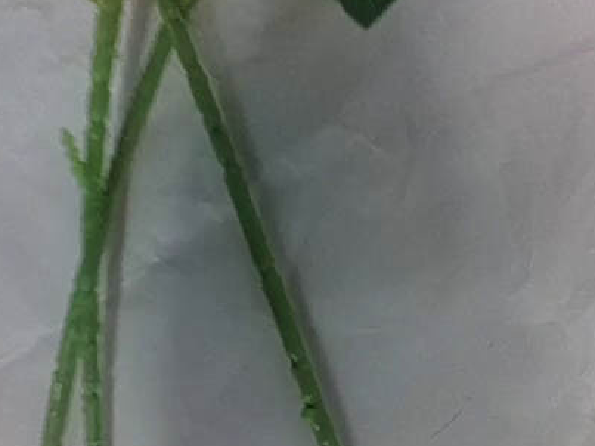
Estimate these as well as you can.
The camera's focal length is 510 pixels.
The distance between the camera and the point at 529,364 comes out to 12 cm.
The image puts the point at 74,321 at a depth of 13 cm.
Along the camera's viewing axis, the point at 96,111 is 13 cm out.
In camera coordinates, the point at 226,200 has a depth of 13 cm.
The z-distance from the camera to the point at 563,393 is 12 cm.
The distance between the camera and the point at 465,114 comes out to 12 cm.
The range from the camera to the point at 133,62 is 13 cm.
